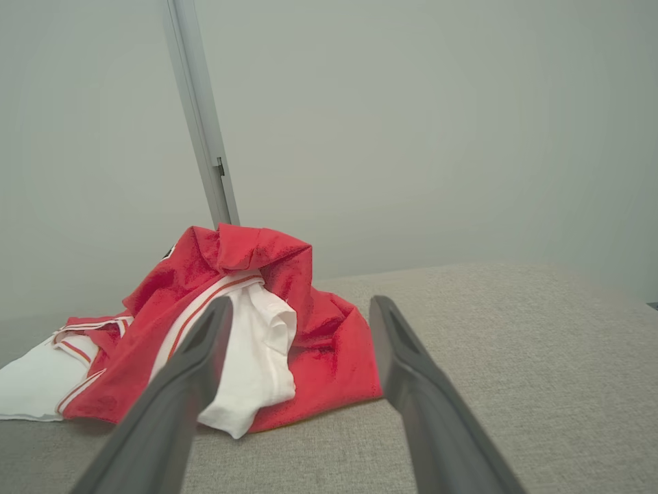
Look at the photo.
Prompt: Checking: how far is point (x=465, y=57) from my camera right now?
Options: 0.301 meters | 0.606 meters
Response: 0.606 meters

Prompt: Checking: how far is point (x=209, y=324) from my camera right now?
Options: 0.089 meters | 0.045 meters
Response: 0.089 meters

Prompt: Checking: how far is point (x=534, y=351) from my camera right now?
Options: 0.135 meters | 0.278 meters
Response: 0.278 meters

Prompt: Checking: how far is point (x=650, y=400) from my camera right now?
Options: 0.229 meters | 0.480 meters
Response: 0.229 meters

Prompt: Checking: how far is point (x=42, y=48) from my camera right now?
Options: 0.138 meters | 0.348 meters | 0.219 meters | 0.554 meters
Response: 0.554 meters

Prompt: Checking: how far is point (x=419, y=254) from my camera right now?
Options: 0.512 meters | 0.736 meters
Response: 0.736 meters

